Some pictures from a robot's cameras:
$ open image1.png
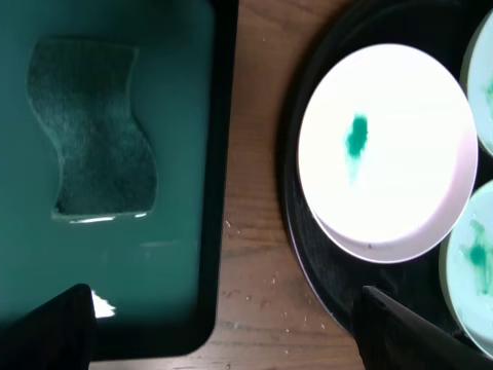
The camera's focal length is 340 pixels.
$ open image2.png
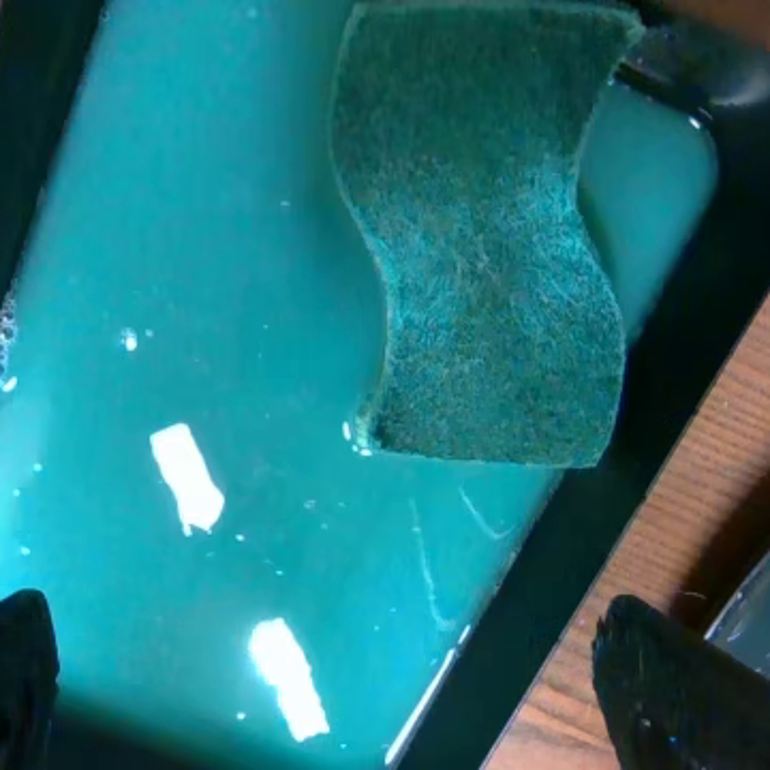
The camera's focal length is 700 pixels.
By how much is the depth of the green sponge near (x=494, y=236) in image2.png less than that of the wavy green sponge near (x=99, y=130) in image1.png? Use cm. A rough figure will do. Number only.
6
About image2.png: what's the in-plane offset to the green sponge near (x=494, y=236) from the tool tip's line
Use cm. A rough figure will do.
right 4; up 3
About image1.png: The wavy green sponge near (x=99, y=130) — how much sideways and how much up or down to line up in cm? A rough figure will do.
left 9; up 0
